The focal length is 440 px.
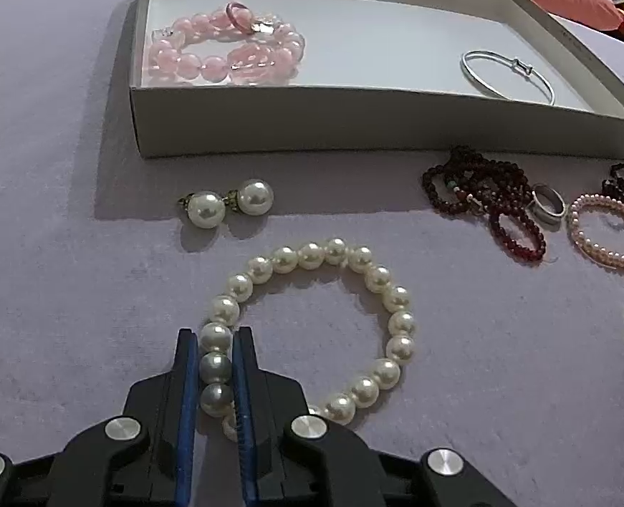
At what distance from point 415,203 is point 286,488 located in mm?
135

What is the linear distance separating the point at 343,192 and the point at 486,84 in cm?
14.3

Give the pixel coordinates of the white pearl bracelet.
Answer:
(317, 334)

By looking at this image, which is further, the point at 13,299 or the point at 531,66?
the point at 531,66

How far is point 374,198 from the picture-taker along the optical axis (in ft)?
0.578

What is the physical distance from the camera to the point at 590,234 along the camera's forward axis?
0.636 ft

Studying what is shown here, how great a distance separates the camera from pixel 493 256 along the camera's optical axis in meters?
0.171

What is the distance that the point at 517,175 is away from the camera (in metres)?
0.195

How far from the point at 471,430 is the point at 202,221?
0.378 ft

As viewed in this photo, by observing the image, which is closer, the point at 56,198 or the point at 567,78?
the point at 56,198

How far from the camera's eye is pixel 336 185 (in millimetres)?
176

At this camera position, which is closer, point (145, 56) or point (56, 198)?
point (56, 198)

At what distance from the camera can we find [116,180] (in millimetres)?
158

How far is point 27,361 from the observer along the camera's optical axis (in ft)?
0.364

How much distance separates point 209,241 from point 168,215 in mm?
19

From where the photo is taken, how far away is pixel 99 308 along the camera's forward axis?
12.7 centimetres

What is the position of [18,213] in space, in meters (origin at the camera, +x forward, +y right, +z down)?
(0.140, -0.110, -0.015)

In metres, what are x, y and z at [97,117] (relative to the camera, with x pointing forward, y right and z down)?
(0.178, -0.097, -0.063)

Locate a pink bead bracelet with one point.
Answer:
(227, 47)
